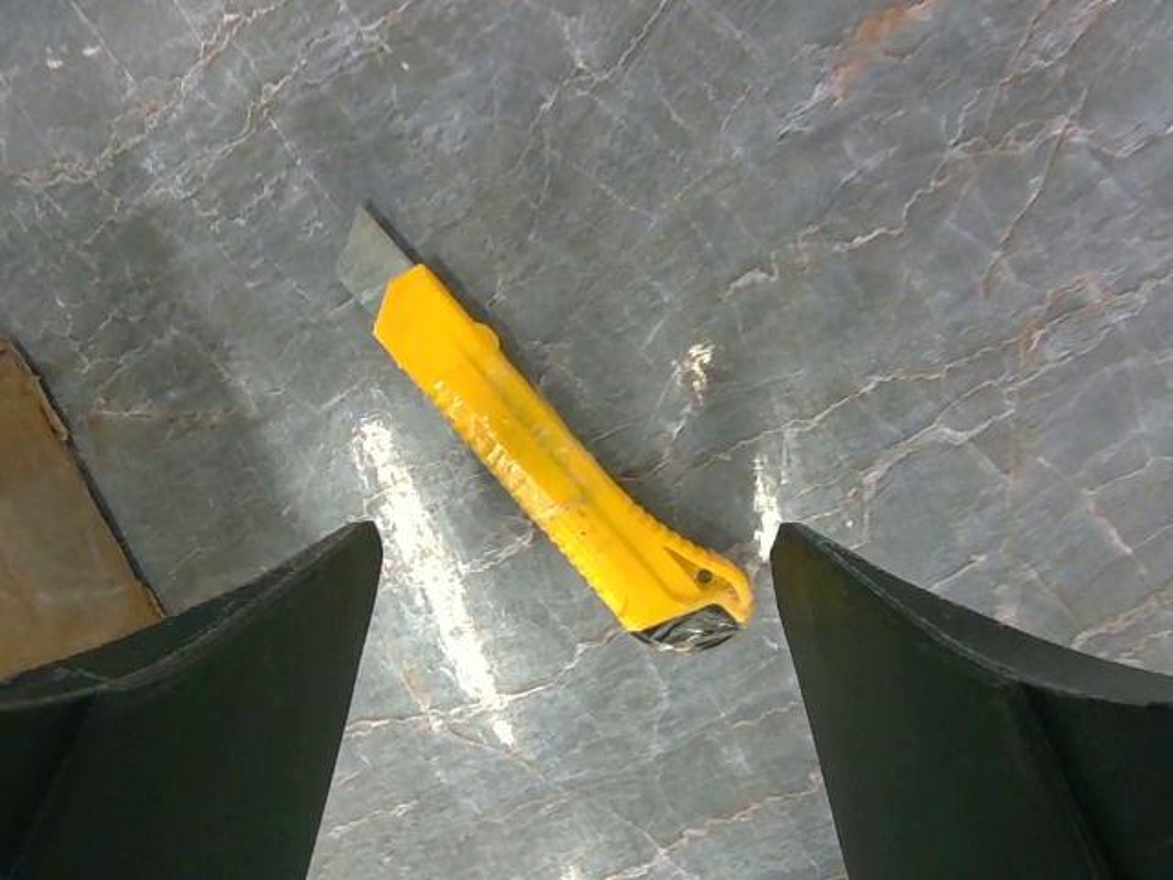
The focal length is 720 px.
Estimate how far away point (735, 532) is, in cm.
19.9
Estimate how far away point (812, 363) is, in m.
0.191
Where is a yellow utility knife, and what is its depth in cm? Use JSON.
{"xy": [679, 594], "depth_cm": 18.8}
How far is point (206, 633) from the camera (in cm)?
9.0
